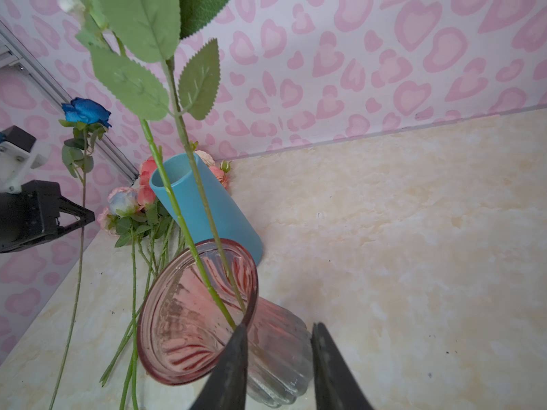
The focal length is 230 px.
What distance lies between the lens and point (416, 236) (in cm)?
36.3

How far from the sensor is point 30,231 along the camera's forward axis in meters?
0.29

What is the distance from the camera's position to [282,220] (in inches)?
18.76

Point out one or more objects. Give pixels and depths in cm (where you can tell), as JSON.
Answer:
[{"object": "bloom", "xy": [86, 111]}, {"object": "vase", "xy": [197, 319], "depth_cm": 20.1}]

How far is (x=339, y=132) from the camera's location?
1.951 ft

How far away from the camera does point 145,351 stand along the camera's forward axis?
0.520 feet

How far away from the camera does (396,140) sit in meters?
0.51

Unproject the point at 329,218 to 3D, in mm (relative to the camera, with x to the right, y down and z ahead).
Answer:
(107, 25, 440)

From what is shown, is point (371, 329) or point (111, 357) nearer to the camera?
point (371, 329)

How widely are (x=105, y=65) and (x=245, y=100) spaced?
0.48 meters

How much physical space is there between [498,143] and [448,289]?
12.08 inches

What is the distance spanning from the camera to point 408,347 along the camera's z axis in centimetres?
28.2

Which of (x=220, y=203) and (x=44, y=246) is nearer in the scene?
(x=220, y=203)

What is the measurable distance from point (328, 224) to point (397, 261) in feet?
0.43

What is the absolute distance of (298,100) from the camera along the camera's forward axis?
559 millimetres

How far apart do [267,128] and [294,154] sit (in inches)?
4.18

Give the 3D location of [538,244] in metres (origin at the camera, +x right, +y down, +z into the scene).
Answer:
(0.359, 0.049, 0.303)

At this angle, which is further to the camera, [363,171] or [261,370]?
[363,171]
